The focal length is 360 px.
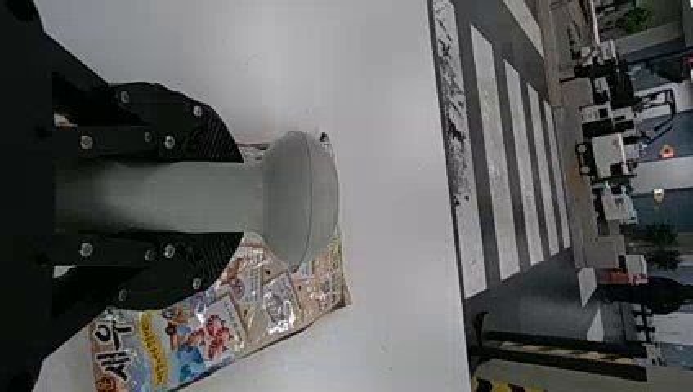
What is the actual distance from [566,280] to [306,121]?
5548mm

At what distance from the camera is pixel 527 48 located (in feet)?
15.79

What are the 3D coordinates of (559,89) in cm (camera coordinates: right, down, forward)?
(338.0, -172.1, 573.7)

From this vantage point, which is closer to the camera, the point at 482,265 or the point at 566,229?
the point at 482,265

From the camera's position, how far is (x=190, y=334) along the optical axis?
0.695 feet

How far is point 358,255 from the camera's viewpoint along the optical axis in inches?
15.68

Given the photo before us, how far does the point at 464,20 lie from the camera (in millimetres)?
3026

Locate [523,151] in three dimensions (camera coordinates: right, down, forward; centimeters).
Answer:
(192.9, -48.9, 397.4)

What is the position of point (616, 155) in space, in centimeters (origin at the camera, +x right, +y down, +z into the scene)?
(452.5, -66.0, 601.2)

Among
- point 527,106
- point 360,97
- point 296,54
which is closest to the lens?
point 296,54

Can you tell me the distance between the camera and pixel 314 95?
0.38 m

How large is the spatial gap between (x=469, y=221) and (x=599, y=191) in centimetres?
675.9

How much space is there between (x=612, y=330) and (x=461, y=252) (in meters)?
7.65

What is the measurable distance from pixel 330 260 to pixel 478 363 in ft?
7.94

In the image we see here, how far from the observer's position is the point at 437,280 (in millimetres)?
524

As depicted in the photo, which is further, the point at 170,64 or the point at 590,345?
the point at 590,345

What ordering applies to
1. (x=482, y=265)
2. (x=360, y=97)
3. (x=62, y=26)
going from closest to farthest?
(x=62, y=26)
(x=360, y=97)
(x=482, y=265)

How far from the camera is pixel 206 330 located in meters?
0.22

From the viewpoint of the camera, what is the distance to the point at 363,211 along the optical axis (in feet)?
1.36

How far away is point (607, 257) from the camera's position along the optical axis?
5.42 meters

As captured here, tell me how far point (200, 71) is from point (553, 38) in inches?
272.60

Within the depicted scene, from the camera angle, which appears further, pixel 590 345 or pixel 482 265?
pixel 482 265

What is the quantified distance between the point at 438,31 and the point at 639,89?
1036.2 cm
